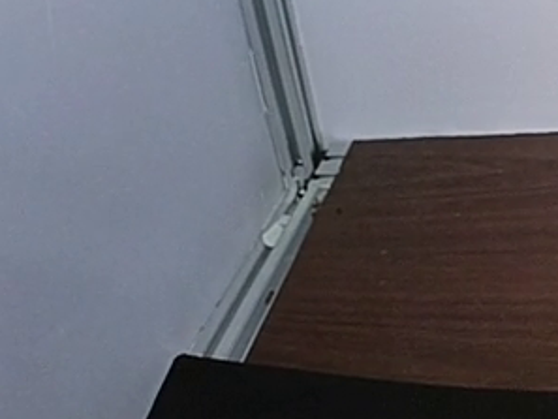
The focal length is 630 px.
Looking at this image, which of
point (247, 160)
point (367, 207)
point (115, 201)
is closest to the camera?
point (115, 201)

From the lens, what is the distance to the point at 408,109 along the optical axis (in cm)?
49.0

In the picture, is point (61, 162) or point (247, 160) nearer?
point (61, 162)

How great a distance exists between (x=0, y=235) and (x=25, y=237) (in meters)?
0.01

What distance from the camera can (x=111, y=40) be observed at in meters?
0.31

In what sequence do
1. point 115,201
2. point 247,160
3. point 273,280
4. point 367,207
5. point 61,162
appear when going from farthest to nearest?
point 247,160, point 367,207, point 273,280, point 115,201, point 61,162

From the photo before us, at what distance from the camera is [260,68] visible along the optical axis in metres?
0.48

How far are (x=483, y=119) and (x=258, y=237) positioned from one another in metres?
0.20

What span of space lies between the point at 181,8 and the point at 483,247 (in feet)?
0.77

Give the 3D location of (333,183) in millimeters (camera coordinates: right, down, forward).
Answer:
(39, -19, 452)

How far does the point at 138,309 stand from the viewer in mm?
324

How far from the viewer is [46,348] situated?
0.26m

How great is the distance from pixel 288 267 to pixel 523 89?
8.89 inches

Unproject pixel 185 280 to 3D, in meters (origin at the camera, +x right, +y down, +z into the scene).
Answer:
(-0.056, 0.042, 0.371)

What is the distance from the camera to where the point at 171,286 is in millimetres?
357

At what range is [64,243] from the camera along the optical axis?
276 mm

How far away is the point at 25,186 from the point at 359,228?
8.45 inches

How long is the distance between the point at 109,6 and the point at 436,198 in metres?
0.23

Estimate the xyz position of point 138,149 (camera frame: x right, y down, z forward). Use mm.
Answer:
(-76, -32, 335)

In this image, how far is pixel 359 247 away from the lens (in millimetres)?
382

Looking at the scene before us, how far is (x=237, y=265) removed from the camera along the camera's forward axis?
0.43 m

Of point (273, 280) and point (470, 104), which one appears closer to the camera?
point (273, 280)

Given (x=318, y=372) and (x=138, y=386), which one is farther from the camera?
(x=138, y=386)
